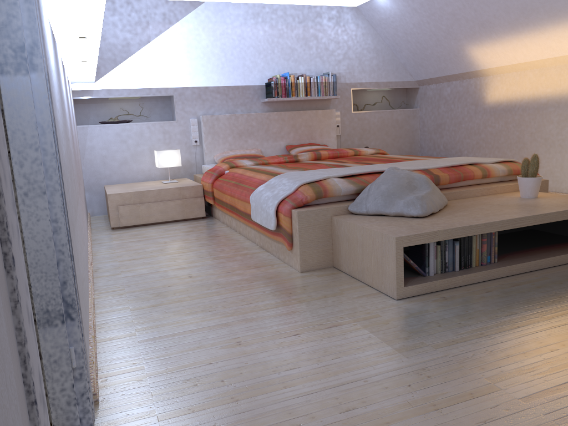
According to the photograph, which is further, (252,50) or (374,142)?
(374,142)

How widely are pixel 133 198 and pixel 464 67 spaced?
3.87 metres

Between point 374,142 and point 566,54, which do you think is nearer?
point 566,54

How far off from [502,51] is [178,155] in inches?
134

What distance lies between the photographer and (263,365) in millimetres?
1760

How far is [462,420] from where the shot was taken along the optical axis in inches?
54.2

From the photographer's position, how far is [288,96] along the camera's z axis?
561cm

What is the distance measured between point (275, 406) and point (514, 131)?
4.61m

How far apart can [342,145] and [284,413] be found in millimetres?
5008

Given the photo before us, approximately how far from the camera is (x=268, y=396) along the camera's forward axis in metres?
1.55

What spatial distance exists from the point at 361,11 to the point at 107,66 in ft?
10.1

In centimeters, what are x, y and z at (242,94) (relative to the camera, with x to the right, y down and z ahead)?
(-48, -136, 563)

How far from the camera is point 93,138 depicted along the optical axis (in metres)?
5.12

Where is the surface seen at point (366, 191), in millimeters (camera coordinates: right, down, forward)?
(487, -129, 2906)

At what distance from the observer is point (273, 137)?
18.8ft

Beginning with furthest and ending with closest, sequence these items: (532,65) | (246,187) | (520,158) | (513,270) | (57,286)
(520,158) → (532,65) → (246,187) → (513,270) → (57,286)

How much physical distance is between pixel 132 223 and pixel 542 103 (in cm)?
407

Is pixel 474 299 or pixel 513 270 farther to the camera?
pixel 513 270

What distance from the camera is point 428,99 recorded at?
250 inches

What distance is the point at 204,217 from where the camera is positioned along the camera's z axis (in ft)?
15.7

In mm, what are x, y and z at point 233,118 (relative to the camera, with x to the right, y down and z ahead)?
(-565, -1057, 5532)

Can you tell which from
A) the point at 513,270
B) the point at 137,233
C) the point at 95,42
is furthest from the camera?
the point at 137,233

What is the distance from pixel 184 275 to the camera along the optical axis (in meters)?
2.90
